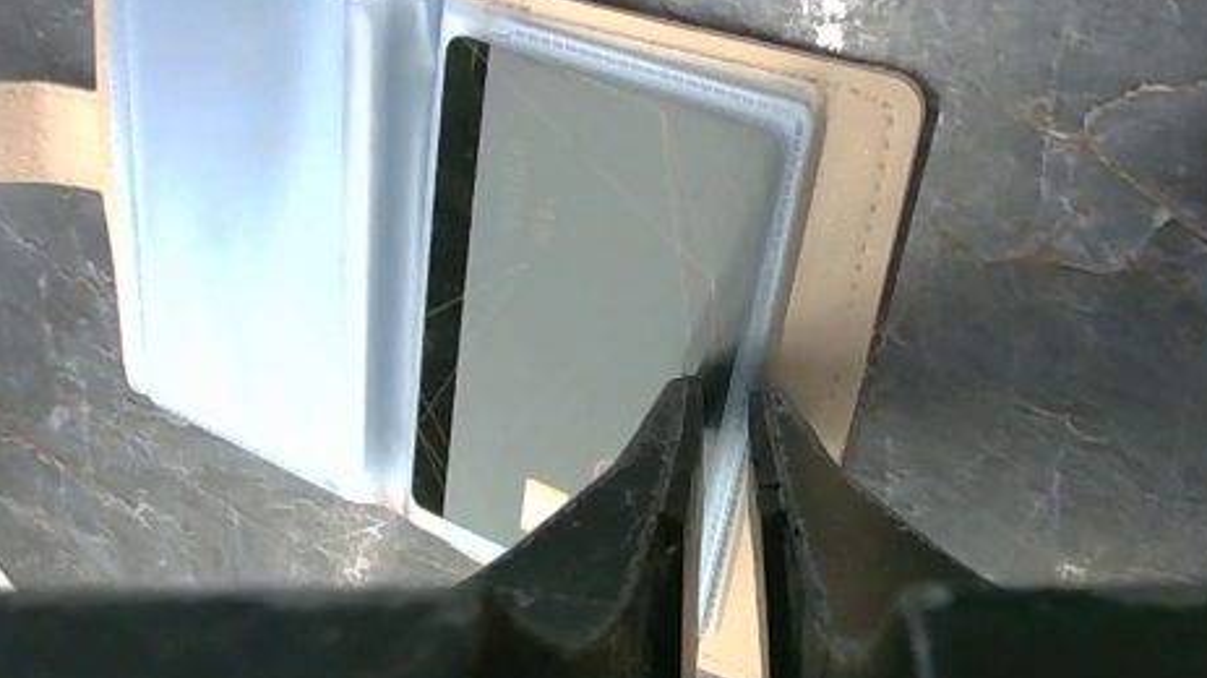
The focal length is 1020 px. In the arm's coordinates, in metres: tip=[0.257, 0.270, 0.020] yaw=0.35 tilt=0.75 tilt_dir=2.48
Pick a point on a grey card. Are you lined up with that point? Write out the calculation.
Grey card: pixel (600, 256)
Spot straight below the gripper: (749, 383)
Offset right in the picture ≈ -0.023 m
Offset up in the picture ≈ 0.018 m
Picture right, in the arm's axes = (cos(yaw), sin(yaw)) = (cos(0.35), sin(0.35)) = (0.939, 0.343)
Picture up, in the arm's axes = (-sin(yaw), cos(yaw)) = (-0.343, 0.939)
Move = offset right × picture right + offset up × picture up = -0.023 × (0.939, 0.343) + 0.018 × (-0.343, 0.939) = (-0.028, 0.009) m
Target = tip + move = (0.257, 0.270) + (-0.028, 0.009) = (0.229, 0.279) m
Distance to move = √((-0.028)² + 0.009²) = 0.029 m
Lined up (within 0.02 m)? 0.029 ≥ 0.02, so no
